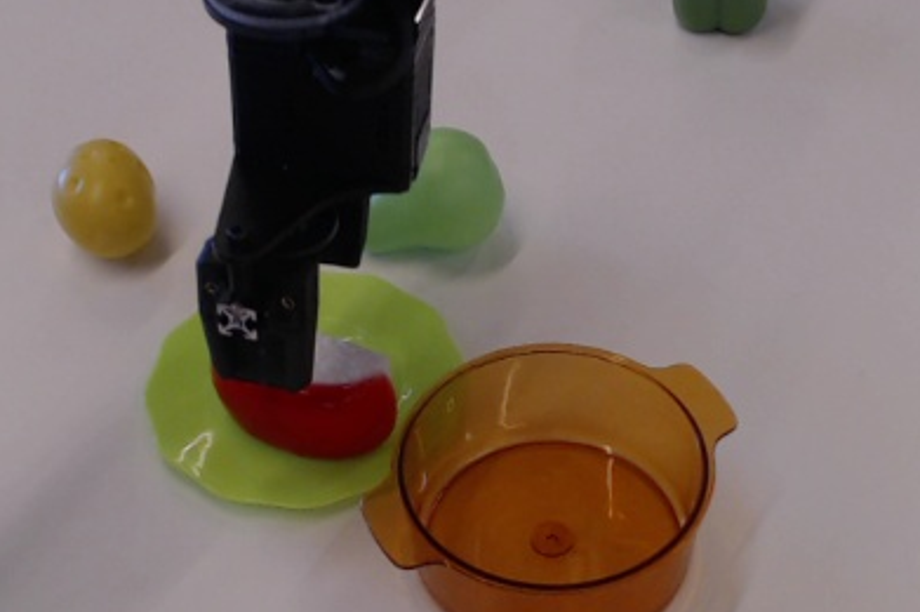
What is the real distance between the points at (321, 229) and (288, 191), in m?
0.076
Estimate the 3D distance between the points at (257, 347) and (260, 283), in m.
0.033
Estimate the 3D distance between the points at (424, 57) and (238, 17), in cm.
4.8
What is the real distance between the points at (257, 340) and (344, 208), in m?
0.061
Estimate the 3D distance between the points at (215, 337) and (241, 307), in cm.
2.6
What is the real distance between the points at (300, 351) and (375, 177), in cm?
5.0
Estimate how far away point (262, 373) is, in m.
0.396
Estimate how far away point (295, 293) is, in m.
0.361
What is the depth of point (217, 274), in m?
0.362
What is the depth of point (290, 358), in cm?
38.0
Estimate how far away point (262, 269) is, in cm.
35.8
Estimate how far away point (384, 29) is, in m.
0.337
